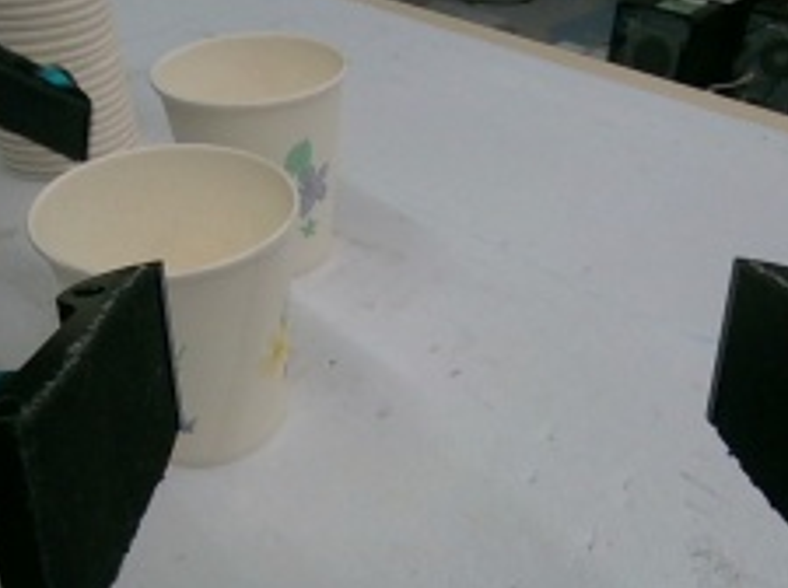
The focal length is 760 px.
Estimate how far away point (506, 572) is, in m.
0.21
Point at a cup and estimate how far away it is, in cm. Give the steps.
Position in the image: (187, 204)
Edge pixels: (121, 152), (285, 400)
Span in pixels = sqrt((285 - 121)**2 + (400 - 152)**2) = 297 px
Physical span ~ 9.1 cm
Distance from the camera = focal length * physical span / span in pixels = 760 * 9.1 / 297 = 23.3 cm
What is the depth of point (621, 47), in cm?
161.4
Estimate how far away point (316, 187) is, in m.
0.30
